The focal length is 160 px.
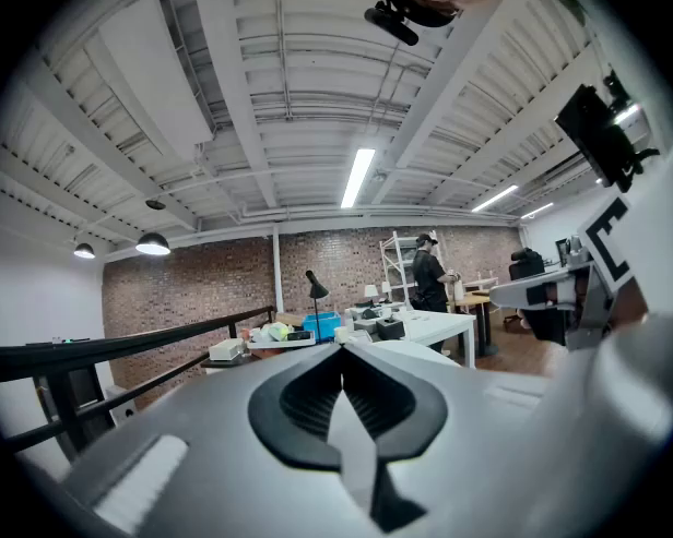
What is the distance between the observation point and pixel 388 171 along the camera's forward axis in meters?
2.114

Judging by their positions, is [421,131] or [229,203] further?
[229,203]

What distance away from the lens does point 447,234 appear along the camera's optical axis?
3.794 m

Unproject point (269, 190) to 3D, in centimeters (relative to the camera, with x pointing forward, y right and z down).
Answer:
(227.2, -102.7, -119.7)

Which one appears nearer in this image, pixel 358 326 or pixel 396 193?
pixel 358 326

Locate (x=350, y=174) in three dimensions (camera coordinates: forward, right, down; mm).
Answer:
(1744, 158, -1099)

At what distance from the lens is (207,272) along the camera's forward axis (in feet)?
9.457

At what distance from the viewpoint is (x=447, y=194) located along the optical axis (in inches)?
115.21

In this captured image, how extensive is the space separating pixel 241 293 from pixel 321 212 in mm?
2180

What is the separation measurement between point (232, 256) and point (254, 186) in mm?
1480

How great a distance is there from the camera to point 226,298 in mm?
2863

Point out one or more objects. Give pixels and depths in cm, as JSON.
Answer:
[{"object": "person", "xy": [428, 273], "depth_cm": 172.2}]

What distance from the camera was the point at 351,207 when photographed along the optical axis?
9.896ft

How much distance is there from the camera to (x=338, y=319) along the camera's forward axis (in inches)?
48.72

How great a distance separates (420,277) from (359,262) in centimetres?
161.1

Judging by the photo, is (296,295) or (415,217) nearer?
(296,295)

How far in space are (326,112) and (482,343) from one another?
10.862 feet

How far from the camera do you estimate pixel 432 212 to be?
346.8cm
